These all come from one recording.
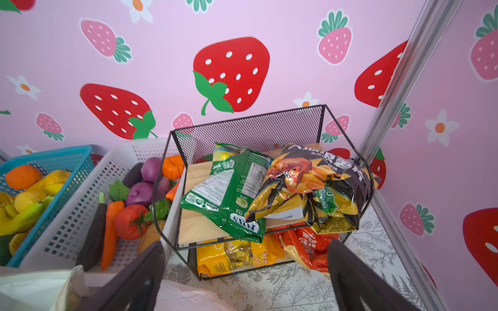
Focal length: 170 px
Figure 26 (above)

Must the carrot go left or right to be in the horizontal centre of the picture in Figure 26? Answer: right
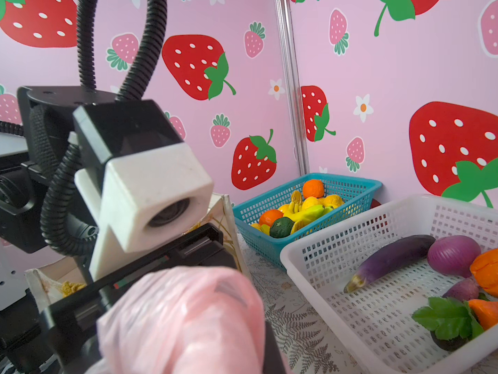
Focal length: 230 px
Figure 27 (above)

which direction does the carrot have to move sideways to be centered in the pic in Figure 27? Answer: left
